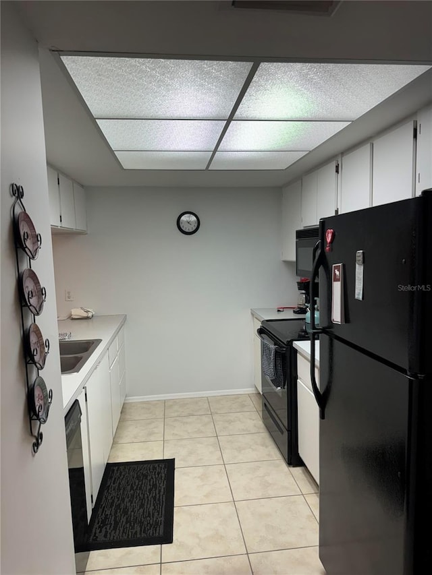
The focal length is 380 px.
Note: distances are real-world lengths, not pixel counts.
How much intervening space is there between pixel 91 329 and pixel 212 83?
95.0 inches

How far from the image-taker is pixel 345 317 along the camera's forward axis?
150cm

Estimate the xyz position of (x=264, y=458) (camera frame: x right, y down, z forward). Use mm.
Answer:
(376, 1330, 2947)

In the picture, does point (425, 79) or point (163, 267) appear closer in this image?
point (425, 79)

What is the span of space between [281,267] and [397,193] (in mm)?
2294

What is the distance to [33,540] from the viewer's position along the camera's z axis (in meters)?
1.09

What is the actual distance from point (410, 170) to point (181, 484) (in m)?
2.42

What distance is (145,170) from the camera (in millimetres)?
3129

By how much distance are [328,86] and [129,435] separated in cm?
306

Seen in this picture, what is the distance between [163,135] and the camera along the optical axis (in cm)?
218

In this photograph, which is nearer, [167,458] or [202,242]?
[167,458]

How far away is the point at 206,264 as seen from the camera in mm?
4148

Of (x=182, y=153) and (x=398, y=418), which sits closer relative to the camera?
(x=398, y=418)

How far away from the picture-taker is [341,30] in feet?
3.87

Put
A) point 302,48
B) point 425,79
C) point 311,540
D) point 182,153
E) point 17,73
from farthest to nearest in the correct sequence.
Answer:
point 182,153
point 311,540
point 425,79
point 302,48
point 17,73

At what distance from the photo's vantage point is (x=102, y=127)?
79.6 inches

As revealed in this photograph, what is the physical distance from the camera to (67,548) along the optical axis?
4.75 ft

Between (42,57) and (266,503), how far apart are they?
2.61 m

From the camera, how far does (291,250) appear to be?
3861 millimetres

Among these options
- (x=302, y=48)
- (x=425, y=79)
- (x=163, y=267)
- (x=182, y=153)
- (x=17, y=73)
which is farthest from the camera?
(x=163, y=267)

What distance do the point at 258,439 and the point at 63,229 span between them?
7.91ft

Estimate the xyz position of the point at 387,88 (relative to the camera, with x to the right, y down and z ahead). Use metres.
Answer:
(0.74, -0.86, 1.63)

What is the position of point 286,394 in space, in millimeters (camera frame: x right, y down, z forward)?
(520, 786, 2789)
